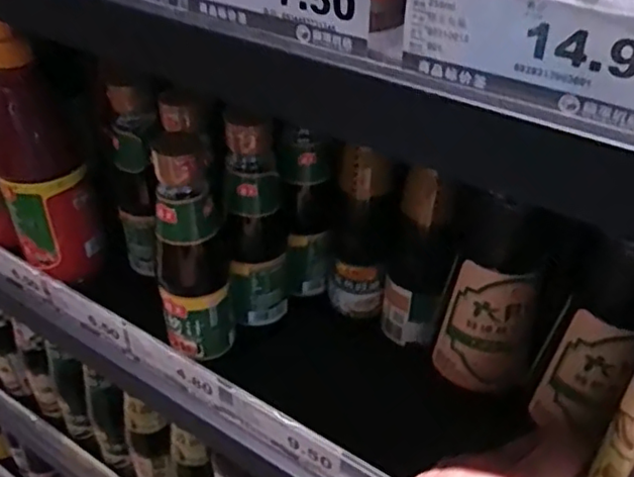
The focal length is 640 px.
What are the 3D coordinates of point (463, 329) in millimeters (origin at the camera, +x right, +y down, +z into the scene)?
(98, 61, 430)

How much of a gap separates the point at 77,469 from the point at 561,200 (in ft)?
2.174

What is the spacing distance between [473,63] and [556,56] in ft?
0.091

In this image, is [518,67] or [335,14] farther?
[335,14]

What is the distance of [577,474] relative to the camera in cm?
34.7

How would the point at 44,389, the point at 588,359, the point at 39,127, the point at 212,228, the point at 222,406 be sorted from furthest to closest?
the point at 44,389 > the point at 39,127 > the point at 222,406 > the point at 212,228 > the point at 588,359

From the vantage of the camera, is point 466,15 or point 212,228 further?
point 212,228

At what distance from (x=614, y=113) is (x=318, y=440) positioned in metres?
0.298

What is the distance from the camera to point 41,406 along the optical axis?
0.800 meters

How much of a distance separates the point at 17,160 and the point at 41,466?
645mm

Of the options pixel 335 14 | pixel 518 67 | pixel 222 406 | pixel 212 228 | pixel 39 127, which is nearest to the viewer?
pixel 518 67

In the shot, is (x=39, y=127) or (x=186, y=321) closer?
(x=186, y=321)

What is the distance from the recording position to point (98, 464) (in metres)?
0.749

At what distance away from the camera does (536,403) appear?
428 mm

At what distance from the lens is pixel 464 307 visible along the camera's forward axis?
42.3 cm

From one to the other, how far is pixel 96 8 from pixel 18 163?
277 mm

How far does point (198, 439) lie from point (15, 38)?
369 mm

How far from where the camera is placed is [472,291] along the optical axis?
1.352ft

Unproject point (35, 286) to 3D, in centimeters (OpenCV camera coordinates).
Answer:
(-24.6, 4.2, 56.5)

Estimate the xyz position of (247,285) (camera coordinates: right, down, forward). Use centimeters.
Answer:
(-5.2, 3.5, 48.4)

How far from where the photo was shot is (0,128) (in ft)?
1.730

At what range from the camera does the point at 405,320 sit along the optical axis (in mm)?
493

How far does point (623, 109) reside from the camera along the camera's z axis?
0.199m
